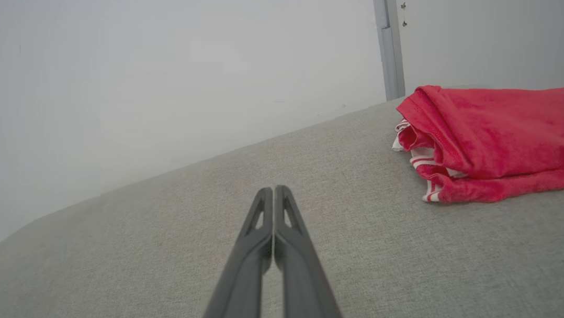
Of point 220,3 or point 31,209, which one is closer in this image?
point 220,3

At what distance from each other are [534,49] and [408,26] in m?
0.34

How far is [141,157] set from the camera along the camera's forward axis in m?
0.68

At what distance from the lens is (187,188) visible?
40.8cm

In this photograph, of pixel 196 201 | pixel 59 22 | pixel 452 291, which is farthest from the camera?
pixel 59 22

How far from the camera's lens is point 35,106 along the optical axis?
58.7 centimetres

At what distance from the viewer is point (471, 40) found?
64.1 centimetres

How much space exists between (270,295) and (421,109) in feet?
0.78

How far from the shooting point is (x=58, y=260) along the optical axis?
0.36 m

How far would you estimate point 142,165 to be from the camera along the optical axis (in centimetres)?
69.2

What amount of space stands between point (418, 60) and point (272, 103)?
0.38 metres

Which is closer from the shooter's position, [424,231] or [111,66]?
[424,231]

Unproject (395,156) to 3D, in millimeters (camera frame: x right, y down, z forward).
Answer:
(136, -3, 318)

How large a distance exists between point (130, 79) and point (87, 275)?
1.461 ft

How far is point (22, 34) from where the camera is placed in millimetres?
500

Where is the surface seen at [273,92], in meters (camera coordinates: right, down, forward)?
(-0.021, -0.163, 0.634)

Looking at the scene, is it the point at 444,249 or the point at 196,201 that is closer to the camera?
the point at 444,249

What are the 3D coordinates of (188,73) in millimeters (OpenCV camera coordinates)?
(-222, -203, 593)

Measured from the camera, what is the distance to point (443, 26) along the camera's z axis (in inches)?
24.54

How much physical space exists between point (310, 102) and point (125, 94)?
0.45 metres

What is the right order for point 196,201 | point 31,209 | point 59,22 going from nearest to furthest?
point 196,201 < point 59,22 < point 31,209

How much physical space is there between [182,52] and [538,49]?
0.89m

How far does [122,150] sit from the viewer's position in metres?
0.67
